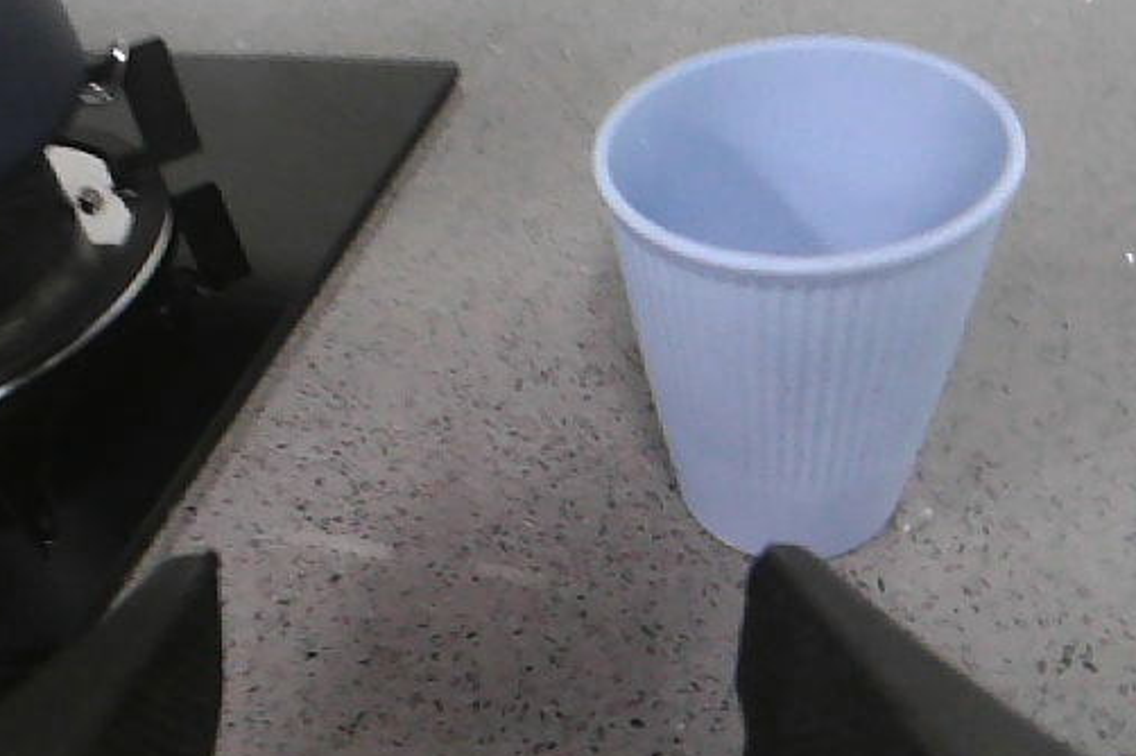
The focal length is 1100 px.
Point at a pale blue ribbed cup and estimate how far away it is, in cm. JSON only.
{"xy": [806, 189], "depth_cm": 26.9}
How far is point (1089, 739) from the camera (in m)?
0.232
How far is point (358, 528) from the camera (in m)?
0.304
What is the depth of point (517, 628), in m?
0.273
